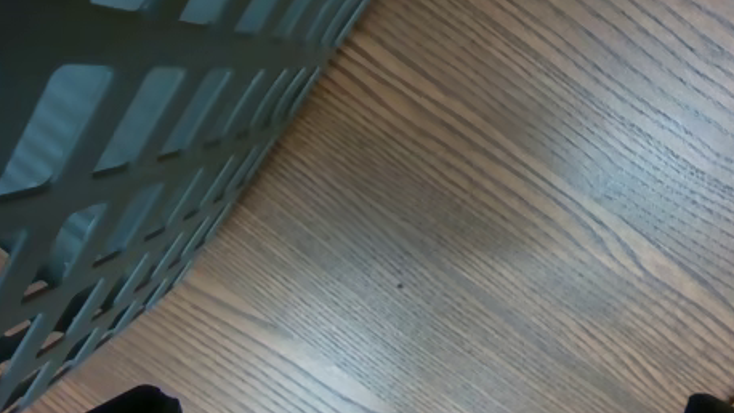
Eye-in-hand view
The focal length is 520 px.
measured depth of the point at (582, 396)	26.9 cm
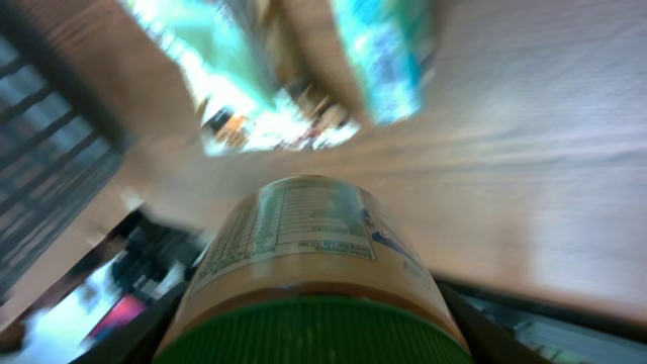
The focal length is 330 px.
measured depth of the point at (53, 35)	38.8 cm
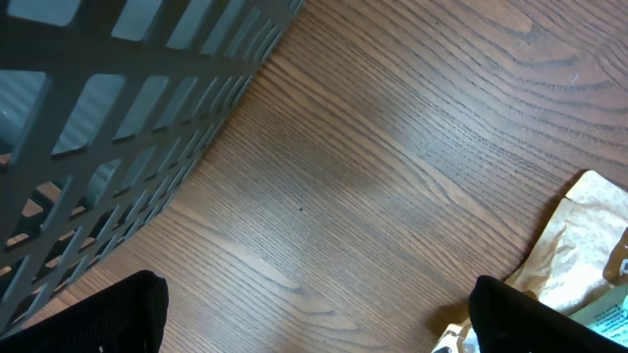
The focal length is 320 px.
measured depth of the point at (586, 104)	23.2 cm
